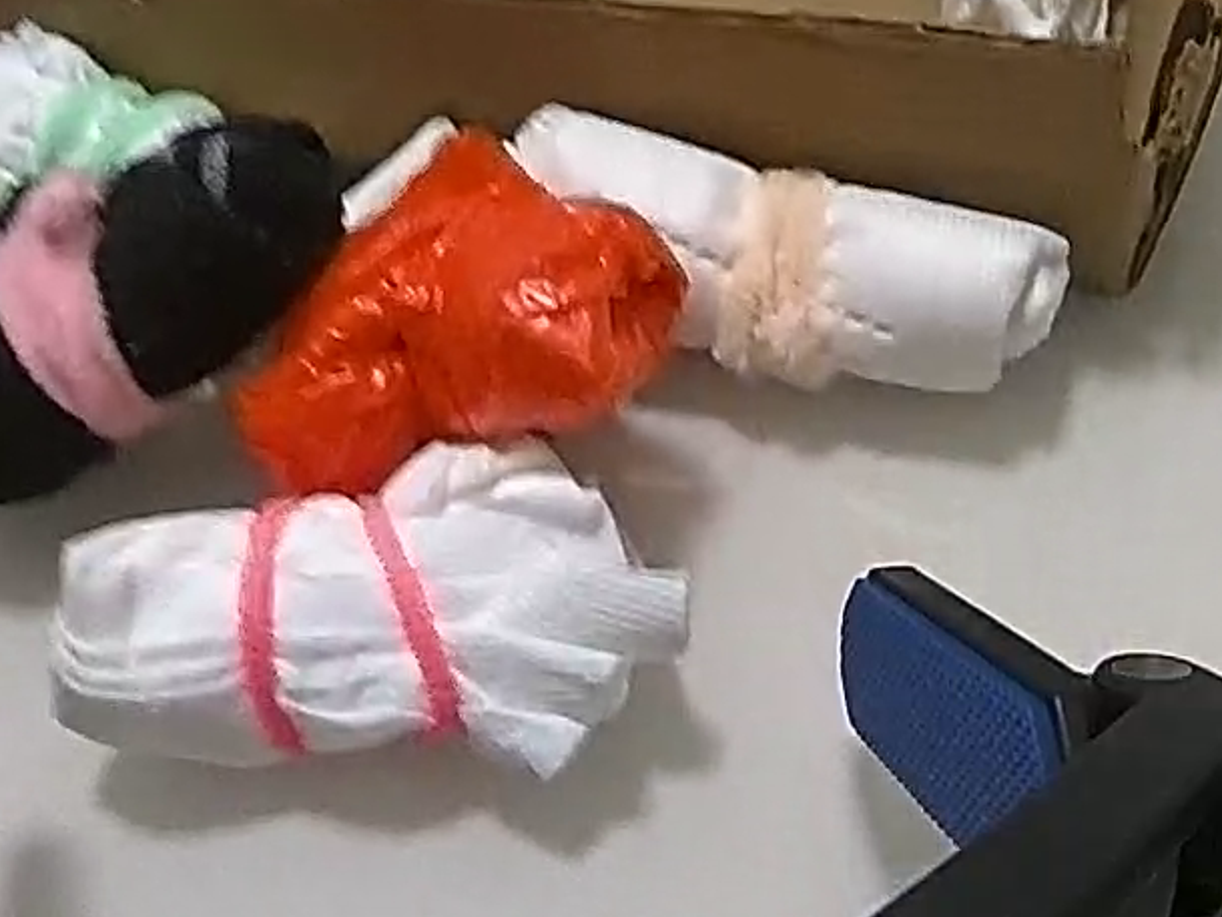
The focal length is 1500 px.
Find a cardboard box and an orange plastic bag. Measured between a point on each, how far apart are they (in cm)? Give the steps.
Cardboard box: pixel (791, 47), depth: about 19.7 cm
Orange plastic bag: pixel (490, 310), depth: about 17.2 cm
Offset in the image plane: about 5.5 cm
Depth offset = 19.7 - 17.2 = 2.5 cm
Straight-line distance = sqrt(offset in the image plane^2 + depth offset^2) = sqrt(5.5^2 + 2.5^2) = 6.0 cm
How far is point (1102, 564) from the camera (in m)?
0.172
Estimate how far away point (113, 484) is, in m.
0.215
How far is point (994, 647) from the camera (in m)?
0.109
